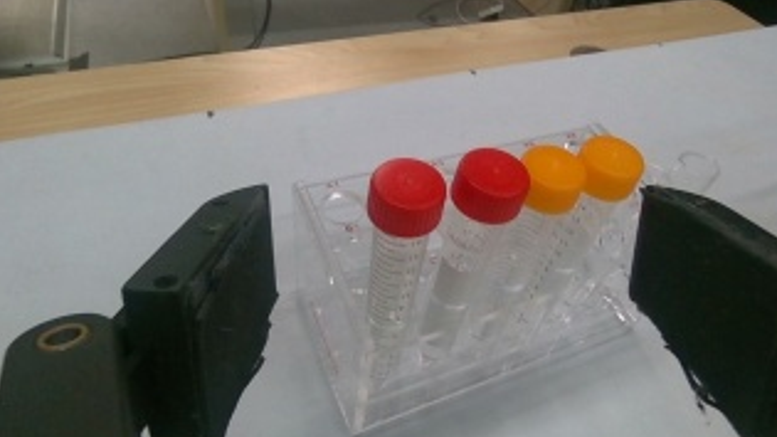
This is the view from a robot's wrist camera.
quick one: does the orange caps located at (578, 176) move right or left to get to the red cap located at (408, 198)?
left

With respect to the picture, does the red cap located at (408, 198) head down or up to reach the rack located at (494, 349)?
down

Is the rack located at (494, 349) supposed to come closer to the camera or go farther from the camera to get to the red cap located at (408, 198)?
closer

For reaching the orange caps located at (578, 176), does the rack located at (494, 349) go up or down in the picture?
up

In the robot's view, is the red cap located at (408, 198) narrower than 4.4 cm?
Yes

